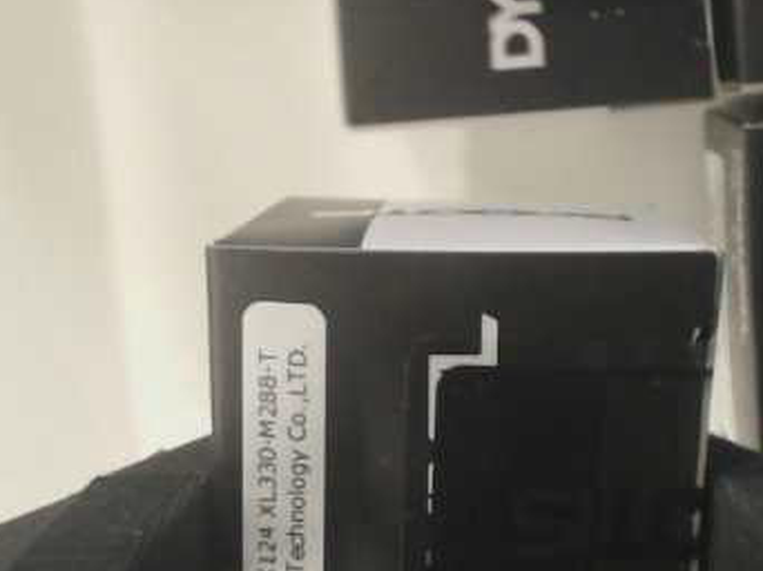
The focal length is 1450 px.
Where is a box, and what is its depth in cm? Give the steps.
Position in the image: (462, 393)
Opposite edges: (214, 508), (696, 526)
Span in pixels = √((696 − 214)² + (526 − 508)²) = 482 px
True span ≈ 4.4 cm
Distance from the camera = focal length × true span ÷ span in pixels = 1450 × 4.4 ÷ 482 = 13.2 cm
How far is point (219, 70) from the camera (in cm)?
24.4
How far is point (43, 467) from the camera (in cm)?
26.3
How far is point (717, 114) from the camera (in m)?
0.202
